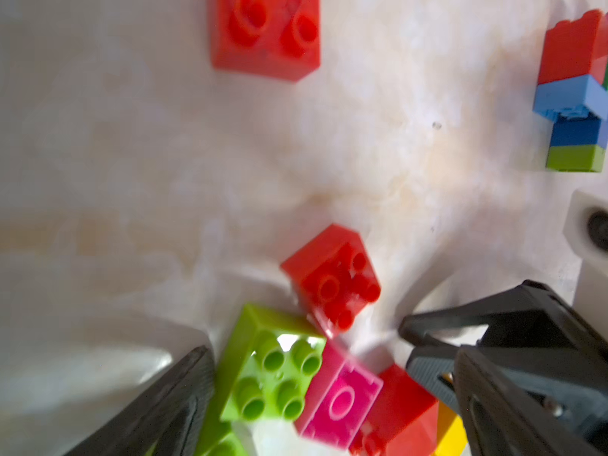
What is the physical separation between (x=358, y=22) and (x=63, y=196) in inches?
4.74

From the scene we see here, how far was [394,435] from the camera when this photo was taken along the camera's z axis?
13.0 cm

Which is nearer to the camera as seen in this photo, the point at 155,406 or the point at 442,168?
the point at 155,406

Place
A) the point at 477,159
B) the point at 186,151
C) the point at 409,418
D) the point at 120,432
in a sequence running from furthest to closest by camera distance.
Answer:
the point at 477,159, the point at 409,418, the point at 186,151, the point at 120,432

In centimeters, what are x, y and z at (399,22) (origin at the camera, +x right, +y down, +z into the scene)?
(4.6, -9.3, 11.5)

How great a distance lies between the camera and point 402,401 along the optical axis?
143 mm

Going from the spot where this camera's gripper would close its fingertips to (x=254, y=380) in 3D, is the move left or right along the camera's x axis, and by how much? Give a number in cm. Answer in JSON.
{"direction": "left", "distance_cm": 2.7}

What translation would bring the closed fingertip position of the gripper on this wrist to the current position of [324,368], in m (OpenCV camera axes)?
(-0.001, 0.010, 0.016)

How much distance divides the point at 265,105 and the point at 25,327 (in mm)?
93

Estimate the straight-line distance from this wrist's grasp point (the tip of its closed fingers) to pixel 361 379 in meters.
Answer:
0.04

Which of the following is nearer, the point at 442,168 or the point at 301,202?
the point at 301,202

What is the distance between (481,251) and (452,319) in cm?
7.7

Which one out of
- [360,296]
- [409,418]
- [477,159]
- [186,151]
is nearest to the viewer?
[186,151]

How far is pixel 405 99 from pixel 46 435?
181mm

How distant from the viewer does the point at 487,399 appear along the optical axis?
7.6 centimetres

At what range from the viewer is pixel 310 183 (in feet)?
0.36

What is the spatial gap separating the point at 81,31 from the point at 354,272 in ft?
0.36

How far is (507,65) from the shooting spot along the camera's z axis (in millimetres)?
166

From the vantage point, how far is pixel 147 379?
0.316ft

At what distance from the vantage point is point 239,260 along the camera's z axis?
103mm

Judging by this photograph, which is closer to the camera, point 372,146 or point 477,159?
point 372,146

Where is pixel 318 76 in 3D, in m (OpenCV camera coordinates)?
(0.006, -0.058, 0.103)

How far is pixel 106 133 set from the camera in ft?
0.26

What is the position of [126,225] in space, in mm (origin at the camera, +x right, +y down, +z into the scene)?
(-54, -1, 84)

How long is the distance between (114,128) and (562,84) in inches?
11.24

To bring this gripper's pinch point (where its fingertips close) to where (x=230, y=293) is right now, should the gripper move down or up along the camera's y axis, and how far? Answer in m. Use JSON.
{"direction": "up", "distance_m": 0.023}

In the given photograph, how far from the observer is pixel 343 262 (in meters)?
0.10
